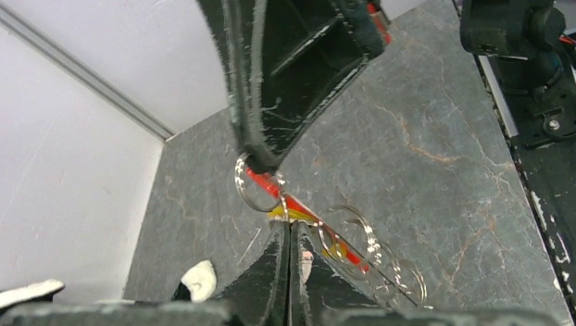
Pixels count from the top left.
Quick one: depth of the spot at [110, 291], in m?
0.779 m
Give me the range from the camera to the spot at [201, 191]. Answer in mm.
788 mm
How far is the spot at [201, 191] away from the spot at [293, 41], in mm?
648 mm
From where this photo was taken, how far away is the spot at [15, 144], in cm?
72.8 cm
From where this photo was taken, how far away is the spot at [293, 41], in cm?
17.2 cm
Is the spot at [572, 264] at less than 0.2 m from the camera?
no
